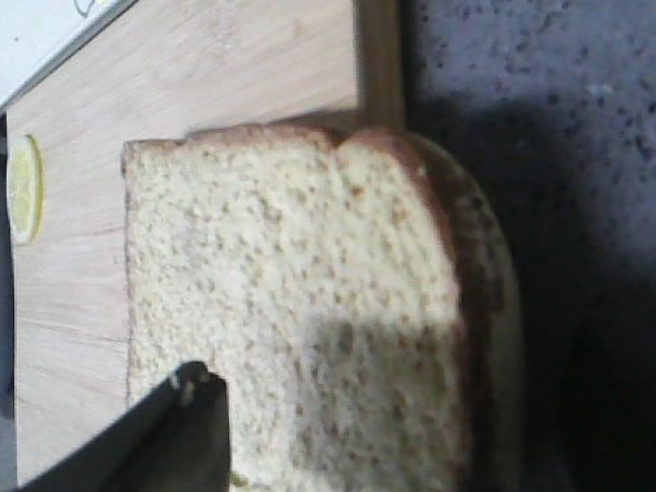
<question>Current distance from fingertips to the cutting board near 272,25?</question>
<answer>About 11.5 cm from the cutting board near 272,25.</answer>
